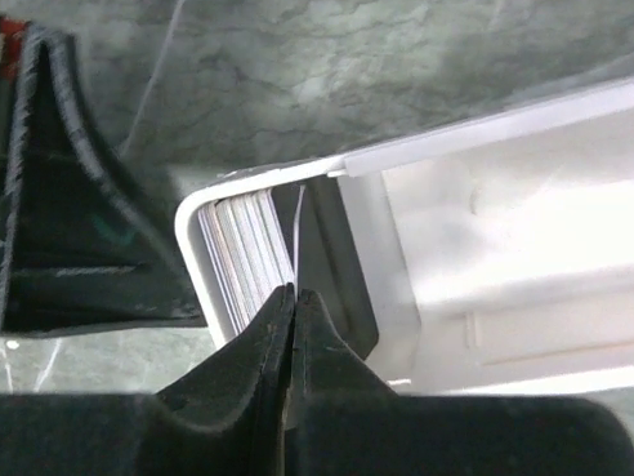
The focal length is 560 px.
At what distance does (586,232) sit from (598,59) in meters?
0.07

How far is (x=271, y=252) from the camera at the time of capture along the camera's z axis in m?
0.21

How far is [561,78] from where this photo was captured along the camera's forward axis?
21.6cm

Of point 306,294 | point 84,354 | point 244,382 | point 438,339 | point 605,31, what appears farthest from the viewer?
point 84,354

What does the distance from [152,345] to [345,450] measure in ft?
0.94

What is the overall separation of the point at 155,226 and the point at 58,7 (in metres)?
0.13

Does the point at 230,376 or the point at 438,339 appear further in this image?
the point at 438,339

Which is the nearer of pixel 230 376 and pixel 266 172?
pixel 230 376

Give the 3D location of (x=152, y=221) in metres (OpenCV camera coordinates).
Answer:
(-0.061, -0.006, 0.207)

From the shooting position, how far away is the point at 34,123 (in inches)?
6.85

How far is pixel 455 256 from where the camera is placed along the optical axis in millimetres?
246

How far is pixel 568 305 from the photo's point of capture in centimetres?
23.1

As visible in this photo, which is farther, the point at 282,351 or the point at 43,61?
the point at 43,61

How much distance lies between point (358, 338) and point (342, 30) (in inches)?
5.16

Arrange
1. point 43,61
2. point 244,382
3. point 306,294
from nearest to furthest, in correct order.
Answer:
point 244,382, point 306,294, point 43,61

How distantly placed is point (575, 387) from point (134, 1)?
0.781 feet

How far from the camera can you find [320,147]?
0.25m

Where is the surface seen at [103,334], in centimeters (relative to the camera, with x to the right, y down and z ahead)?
(-11.7, 5.3, 30.7)

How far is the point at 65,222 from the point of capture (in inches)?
7.46

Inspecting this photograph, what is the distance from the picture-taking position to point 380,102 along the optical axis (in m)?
0.23

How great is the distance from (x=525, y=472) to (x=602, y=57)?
22.1 centimetres

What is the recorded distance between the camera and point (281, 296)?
0.442 ft

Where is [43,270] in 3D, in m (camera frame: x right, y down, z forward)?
(-0.094, 0.011, 0.191)
